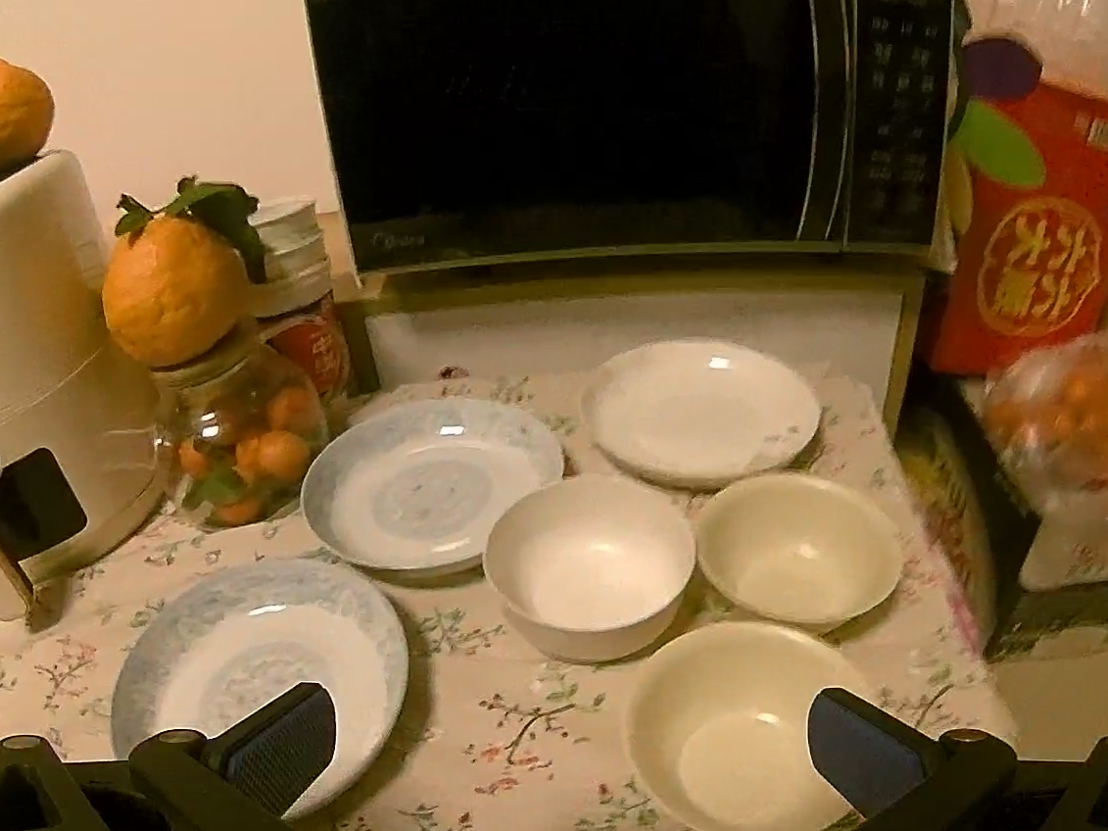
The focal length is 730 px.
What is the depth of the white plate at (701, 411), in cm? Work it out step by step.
Real size: about 17.4 cm
Opposite edges: (582, 415), (821, 415)
Size in the image = 821 - 582 = 239 px
Distance = focal length * real size / size in the image = 730 * 17.4 / 239 = 53.1 cm
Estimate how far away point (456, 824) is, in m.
0.305
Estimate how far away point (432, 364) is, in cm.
59.7
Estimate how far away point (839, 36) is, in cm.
36.7
